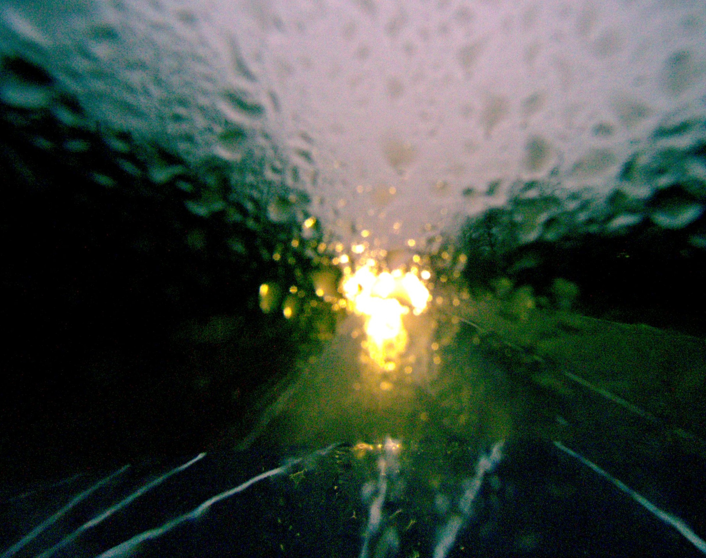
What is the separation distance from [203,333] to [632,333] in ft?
40.8

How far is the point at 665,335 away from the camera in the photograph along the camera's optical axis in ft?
22.6

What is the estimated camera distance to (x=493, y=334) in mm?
8313

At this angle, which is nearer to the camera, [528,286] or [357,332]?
[357,332]

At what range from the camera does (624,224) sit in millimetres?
15737

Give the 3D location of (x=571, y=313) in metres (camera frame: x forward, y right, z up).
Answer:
(11.05, 8.20, -1.29)

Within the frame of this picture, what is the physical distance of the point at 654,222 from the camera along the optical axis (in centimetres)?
1302

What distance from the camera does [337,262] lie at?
197 feet

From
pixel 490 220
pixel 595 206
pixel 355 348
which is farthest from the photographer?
pixel 490 220

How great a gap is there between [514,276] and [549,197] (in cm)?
1351

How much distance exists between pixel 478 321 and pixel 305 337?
5.90 m

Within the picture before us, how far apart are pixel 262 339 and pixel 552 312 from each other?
10716mm

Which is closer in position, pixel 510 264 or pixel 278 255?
pixel 278 255

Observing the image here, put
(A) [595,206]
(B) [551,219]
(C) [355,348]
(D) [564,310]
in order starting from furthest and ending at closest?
1. (B) [551,219]
2. (A) [595,206]
3. (D) [564,310]
4. (C) [355,348]

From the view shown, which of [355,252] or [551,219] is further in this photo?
[551,219]

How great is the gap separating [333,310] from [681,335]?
1331cm

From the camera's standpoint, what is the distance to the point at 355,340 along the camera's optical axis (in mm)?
8806

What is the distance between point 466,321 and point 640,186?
75.1 feet

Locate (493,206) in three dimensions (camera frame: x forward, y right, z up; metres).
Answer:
(50.03, 23.04, 11.86)

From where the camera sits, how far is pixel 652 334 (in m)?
6.98

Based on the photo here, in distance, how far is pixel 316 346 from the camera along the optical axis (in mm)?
8226

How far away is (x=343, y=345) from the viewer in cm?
817

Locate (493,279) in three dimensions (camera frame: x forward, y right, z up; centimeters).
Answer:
(3230, 1489, -3)
